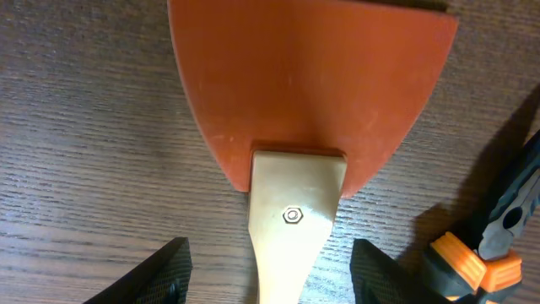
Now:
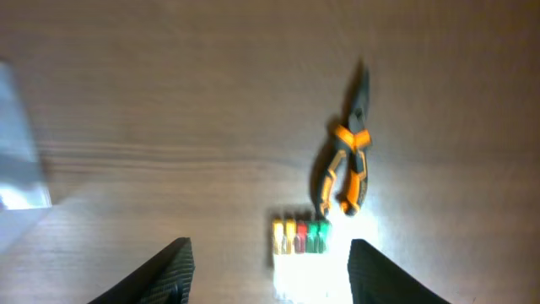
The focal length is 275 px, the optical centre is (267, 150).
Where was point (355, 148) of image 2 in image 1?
[481, 292]
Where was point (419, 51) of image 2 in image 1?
out of view
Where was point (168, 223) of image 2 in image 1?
out of view
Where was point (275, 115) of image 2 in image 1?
hidden
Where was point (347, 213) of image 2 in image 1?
out of view
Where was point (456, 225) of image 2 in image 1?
out of view
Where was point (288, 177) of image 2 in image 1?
out of view
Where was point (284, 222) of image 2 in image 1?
out of view
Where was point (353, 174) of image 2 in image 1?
out of view
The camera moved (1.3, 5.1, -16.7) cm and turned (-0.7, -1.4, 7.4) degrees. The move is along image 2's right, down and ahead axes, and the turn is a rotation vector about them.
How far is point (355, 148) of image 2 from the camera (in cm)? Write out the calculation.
Same point in image 1: (481, 292)
Lens distortion: small
With the camera's turn undone = (481, 292) rotated by (0.7, 1.4, -7.4) degrees = (507, 261)
Disparity in x = 507 − 355 = 152 px
Pixels from centre = 507 − 267 = 240 px
Depth = (focal length × move right − pixels from centre × move ahead) / disparity = (275 × 1.3 − 240 × (-16.7)) / 152 = (357.5 − (-4008)) / 152 = 4365.5 / 152 = 28.7 cm
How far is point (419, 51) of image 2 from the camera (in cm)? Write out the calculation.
Same point in image 1: out of view, so can't triangulate
Depth by eye ≈ 27.5 cm
